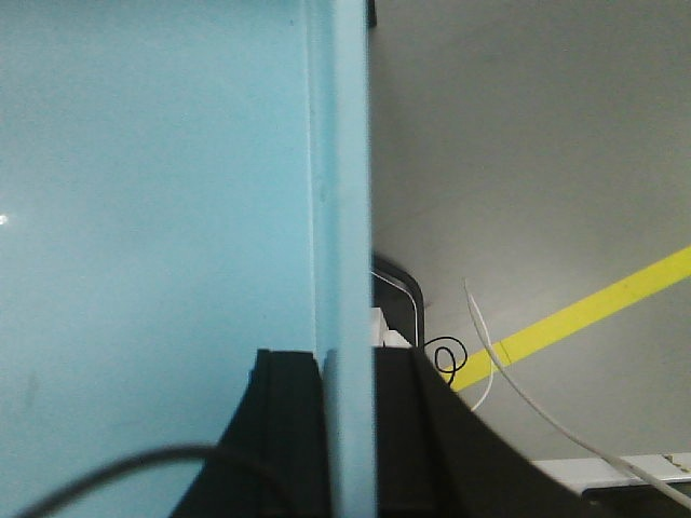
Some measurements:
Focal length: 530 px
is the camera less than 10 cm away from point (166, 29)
no
